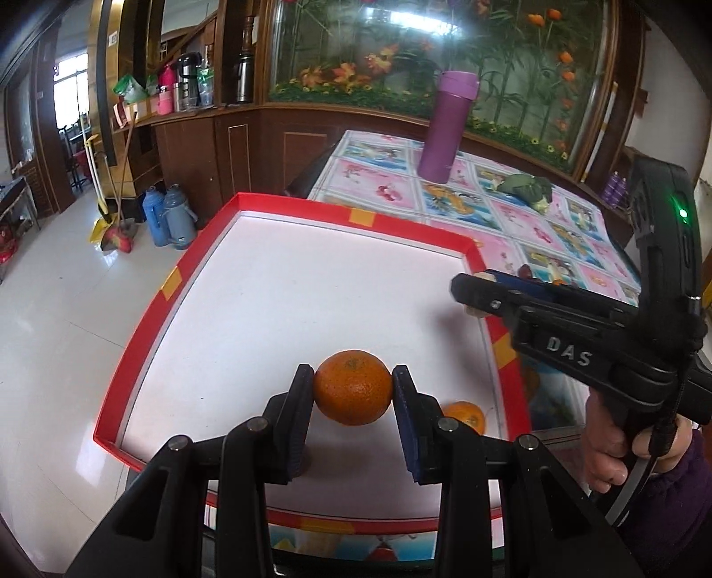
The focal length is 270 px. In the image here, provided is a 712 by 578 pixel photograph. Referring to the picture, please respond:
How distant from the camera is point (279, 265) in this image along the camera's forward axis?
0.234 meters

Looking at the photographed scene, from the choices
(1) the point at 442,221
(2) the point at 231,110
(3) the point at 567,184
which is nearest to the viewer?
(1) the point at 442,221

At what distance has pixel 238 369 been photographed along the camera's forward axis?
16.4 centimetres

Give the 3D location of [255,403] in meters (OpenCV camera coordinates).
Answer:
(-0.060, 0.063, 0.152)

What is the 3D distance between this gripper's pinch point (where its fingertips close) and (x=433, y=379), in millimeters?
84

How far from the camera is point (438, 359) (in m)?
0.198

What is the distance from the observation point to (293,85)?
1.052m

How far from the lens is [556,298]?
0.150 meters

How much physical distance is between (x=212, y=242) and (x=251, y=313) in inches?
3.48

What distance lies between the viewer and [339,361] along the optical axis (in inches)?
4.42

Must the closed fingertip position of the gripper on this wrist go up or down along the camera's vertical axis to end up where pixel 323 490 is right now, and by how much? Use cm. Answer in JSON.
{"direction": "down", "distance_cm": 7.0}

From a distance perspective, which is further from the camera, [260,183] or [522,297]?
[260,183]

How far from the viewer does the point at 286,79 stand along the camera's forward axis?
1.036 m

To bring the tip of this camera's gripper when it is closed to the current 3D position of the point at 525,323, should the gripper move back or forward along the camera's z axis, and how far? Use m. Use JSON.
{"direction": "back", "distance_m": 0.034}

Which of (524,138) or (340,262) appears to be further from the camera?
(524,138)

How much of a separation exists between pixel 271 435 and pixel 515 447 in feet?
0.238

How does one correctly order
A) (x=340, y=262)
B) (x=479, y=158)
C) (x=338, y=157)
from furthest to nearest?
(x=479, y=158) > (x=338, y=157) > (x=340, y=262)

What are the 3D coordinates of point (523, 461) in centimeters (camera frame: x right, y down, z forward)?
(4.7, 4.4, 5.5)

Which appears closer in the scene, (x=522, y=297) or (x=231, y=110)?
(x=522, y=297)

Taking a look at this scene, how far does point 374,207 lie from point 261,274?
196mm

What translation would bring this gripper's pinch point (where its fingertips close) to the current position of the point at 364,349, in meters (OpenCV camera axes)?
(0.009, 0.000, 0.063)

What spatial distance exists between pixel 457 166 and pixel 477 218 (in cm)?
22.7

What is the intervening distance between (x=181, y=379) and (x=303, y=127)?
1.371 meters

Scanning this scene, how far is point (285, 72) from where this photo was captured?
1.008m

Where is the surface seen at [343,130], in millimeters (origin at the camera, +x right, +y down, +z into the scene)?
(-45, -835, 1155)

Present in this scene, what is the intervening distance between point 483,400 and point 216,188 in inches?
60.94

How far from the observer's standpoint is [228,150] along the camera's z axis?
1167 millimetres
